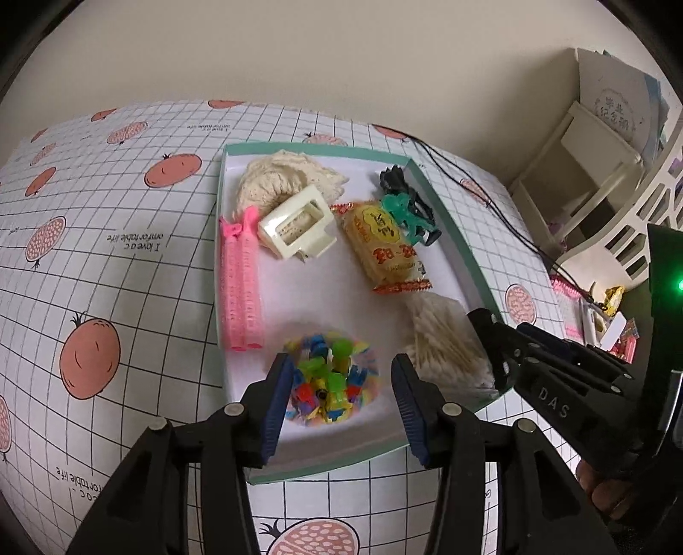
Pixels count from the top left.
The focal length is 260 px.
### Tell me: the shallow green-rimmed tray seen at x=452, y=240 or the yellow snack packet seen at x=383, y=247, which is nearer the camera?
the yellow snack packet

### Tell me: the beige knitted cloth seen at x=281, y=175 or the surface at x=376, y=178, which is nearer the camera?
the beige knitted cloth seen at x=281, y=175

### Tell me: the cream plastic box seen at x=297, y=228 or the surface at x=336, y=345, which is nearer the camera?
the surface at x=336, y=345

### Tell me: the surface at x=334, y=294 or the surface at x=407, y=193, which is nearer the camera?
the surface at x=334, y=294

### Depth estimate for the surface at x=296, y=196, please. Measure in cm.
around 17.5 cm

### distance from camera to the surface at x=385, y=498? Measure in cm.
around 14.0 cm

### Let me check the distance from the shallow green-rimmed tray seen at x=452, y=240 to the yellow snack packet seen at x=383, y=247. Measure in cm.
around 10.3 cm

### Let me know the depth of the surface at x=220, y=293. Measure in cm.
around 15.6 cm

